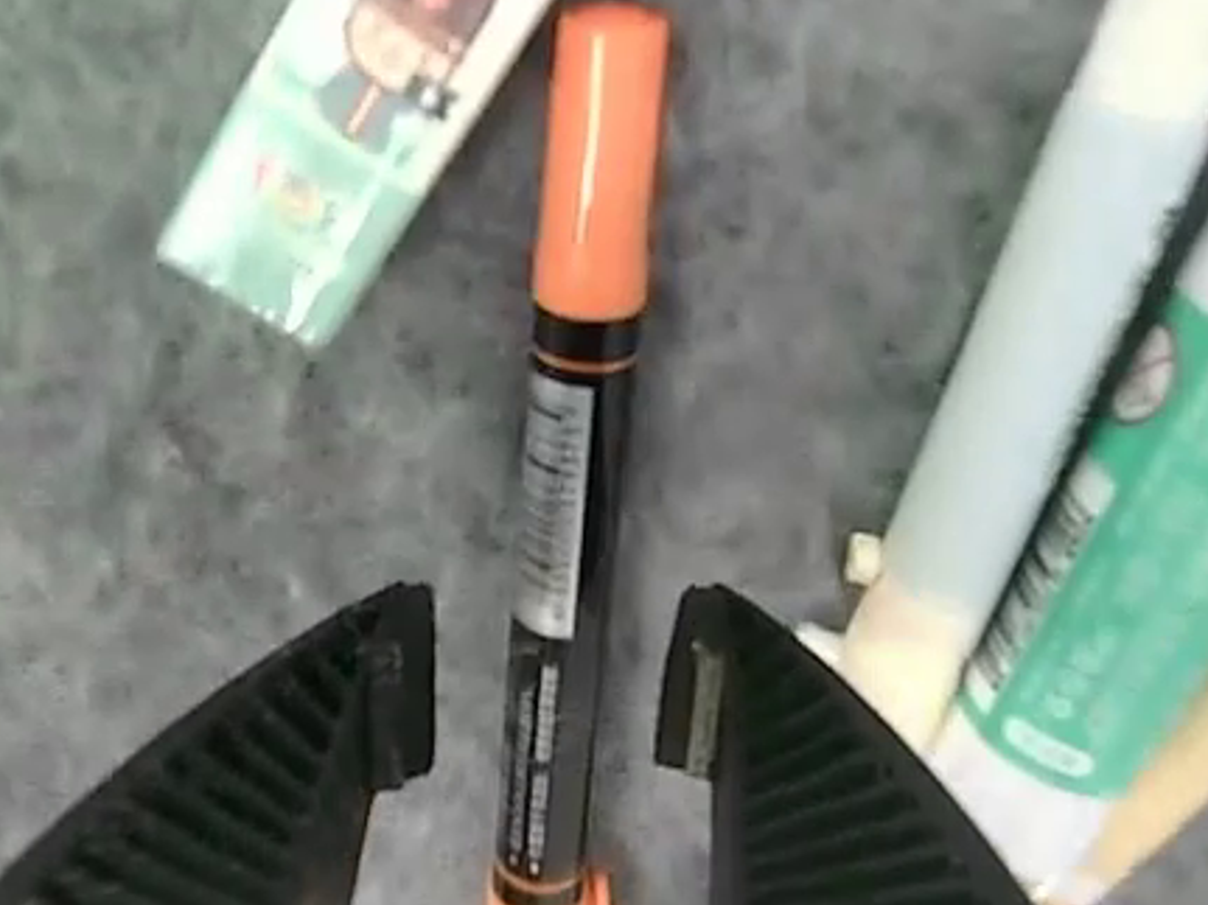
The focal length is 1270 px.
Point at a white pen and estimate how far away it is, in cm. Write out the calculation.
Position in the image: (1077, 284)
Edges: (984, 292), (1114, 352)
Size in pixels = √((1114 - 984)² + (352 - 292)²) = 143 px
Actual size ≈ 1.3 cm
Depth = focal length × actual size / size in pixels = 1270 × 1.3 / 143 = 11.5 cm
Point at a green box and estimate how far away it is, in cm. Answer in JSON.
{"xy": [416, 4], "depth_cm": 11.0}
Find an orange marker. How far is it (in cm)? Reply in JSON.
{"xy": [570, 312], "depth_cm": 12.5}
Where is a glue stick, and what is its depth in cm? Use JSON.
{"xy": [1203, 508], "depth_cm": 12.3}
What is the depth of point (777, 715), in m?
0.109
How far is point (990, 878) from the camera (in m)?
0.091
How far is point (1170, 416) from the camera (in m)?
0.124
